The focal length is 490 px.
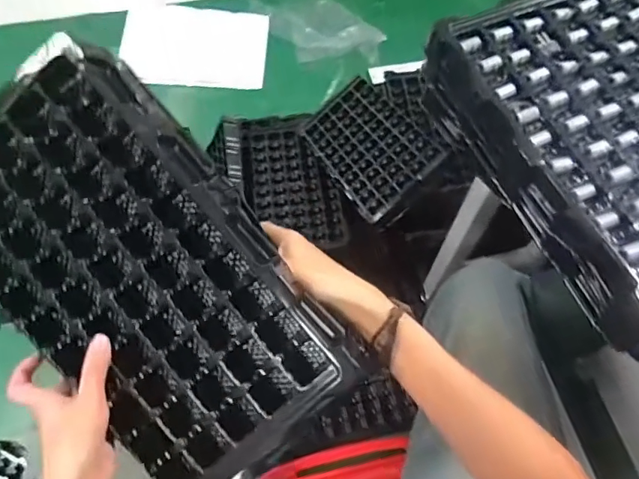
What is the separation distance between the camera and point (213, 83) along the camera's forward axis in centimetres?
150.6

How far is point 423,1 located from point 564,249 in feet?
4.548

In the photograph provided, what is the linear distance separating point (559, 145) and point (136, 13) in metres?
1.598

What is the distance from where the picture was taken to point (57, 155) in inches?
16.15

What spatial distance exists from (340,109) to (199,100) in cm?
70.5

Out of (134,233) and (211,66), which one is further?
(211,66)

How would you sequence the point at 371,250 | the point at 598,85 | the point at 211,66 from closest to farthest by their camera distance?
the point at 598,85
the point at 371,250
the point at 211,66

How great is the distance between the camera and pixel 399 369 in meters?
0.403

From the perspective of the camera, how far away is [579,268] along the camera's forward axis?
1.356ft

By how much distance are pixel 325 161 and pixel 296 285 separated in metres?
0.730

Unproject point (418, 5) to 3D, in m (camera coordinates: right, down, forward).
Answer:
(0.322, -0.760, 1.561)

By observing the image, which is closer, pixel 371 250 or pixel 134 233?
pixel 134 233

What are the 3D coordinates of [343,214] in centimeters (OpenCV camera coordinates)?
(5.5, -5.8, 108.7)

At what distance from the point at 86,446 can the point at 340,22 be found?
1.542 meters

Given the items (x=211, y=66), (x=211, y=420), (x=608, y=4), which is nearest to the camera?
(x=211, y=420)

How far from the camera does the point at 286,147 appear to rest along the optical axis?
118.7 centimetres

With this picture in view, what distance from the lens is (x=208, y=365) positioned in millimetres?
406

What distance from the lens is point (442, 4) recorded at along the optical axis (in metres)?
1.537

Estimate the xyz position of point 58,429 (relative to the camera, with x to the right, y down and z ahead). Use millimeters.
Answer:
(-199, 145, 384)

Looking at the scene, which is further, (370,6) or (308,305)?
(370,6)

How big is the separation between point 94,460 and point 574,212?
43.5cm

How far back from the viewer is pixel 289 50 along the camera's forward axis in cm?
162.1

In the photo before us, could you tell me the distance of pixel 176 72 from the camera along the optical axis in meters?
1.525
